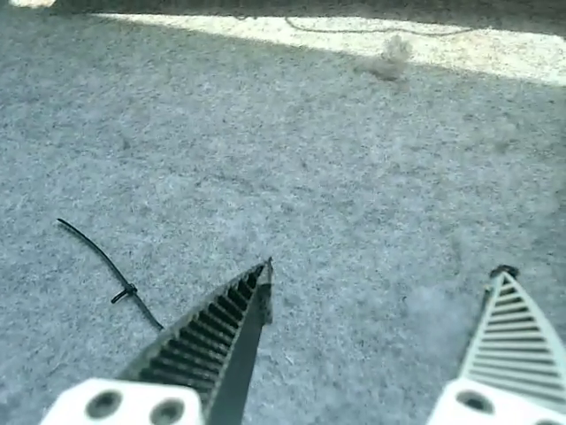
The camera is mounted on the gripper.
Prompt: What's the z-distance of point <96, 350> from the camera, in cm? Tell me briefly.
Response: From the lens, point <96, 350> is about 20 cm away.

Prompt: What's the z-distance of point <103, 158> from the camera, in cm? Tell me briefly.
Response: From the lens, point <103, 158> is about 28 cm away.

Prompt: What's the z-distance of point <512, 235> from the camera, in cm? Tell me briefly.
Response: From the lens, point <512, 235> is about 21 cm away.

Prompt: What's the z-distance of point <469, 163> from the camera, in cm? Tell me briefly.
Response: From the lens, point <469, 163> is about 24 cm away.

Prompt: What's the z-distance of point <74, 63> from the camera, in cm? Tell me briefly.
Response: From the lens, point <74, 63> is about 34 cm away.

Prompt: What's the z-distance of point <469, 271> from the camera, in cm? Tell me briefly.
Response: From the lens, point <469, 271> is about 20 cm away.

